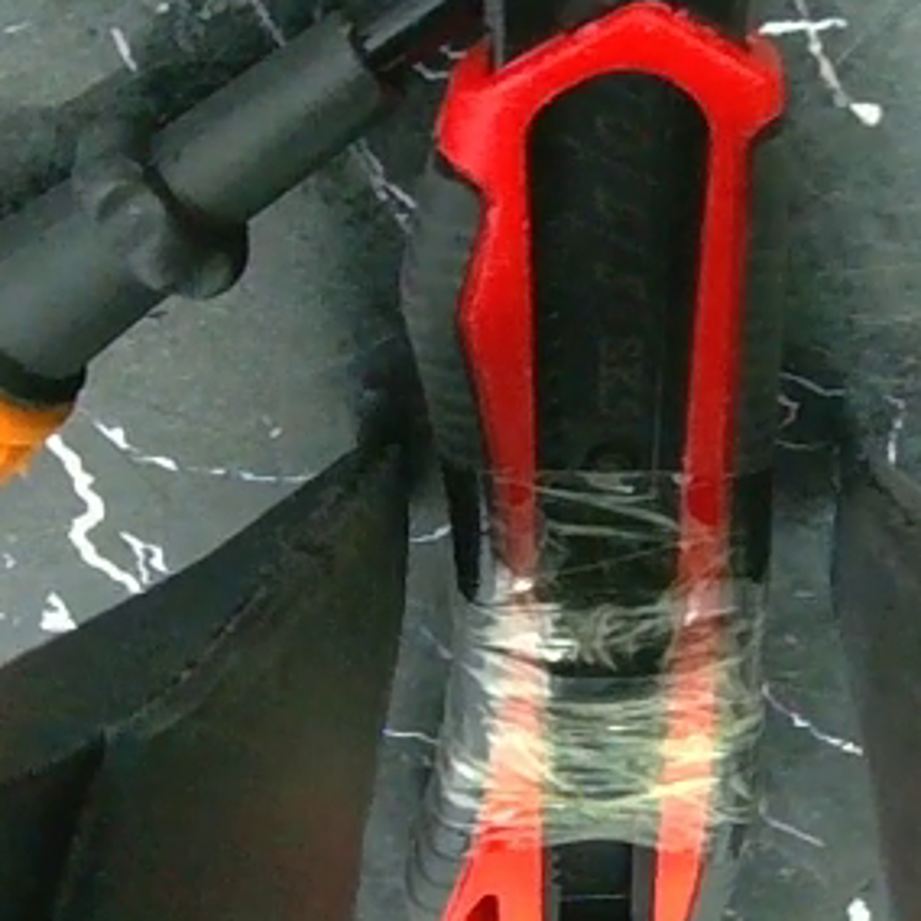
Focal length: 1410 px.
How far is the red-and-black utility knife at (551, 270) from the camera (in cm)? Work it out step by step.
Actual size ≈ 3.1 cm
Endpoints: (406, 269), (770, 273)
Size in the image = √((770 - 406)² + (273 - 269)²) = 364 px
Distance from the camera = focal length · actual size / size in the image = 1410 · 3.1 / 364 = 12.0 cm
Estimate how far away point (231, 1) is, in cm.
11.9
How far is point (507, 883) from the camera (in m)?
0.164
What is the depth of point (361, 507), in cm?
12.5
